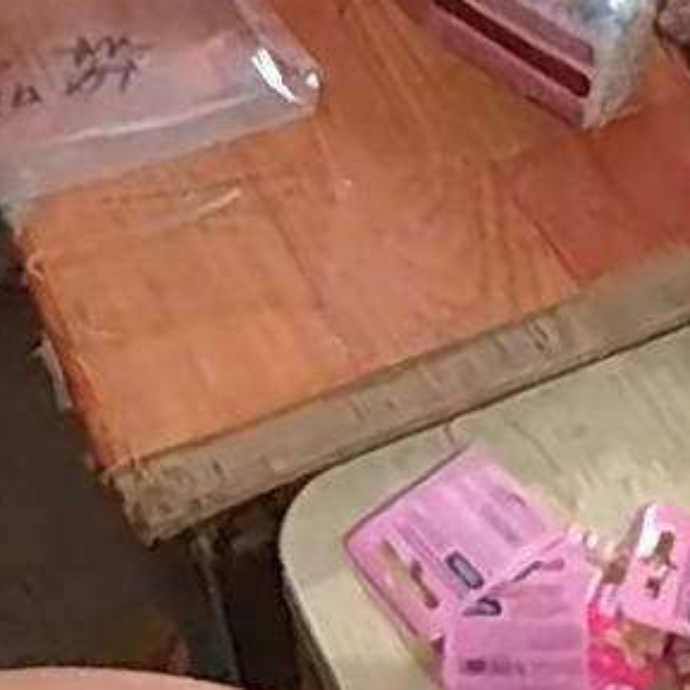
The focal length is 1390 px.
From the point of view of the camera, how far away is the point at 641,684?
44.1 cm

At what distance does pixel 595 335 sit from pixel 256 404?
0.123 meters

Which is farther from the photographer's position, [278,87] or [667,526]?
[278,87]

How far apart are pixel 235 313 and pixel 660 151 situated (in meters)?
0.178

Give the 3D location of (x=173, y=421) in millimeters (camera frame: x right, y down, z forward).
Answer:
(-60, 27, 487)

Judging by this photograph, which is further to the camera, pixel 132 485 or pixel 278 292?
pixel 278 292

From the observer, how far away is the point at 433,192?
21.07 inches

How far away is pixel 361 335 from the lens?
0.496 meters

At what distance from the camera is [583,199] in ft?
1.751

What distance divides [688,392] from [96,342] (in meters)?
0.213

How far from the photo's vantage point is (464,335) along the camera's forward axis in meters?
0.497

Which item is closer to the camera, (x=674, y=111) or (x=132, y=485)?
(x=132, y=485)

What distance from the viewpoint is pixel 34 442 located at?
1.502m

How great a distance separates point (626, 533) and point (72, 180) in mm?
246

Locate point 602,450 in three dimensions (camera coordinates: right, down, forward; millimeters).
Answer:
(90, 36, 488)

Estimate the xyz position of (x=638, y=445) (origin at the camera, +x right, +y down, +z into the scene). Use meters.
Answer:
(0.102, 0.035, 0.489)

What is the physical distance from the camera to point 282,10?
1.883 feet

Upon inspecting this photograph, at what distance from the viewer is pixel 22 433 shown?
1.494m

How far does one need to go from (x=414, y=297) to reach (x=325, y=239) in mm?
44

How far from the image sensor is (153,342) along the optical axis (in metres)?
0.507

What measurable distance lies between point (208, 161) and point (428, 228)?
91 mm
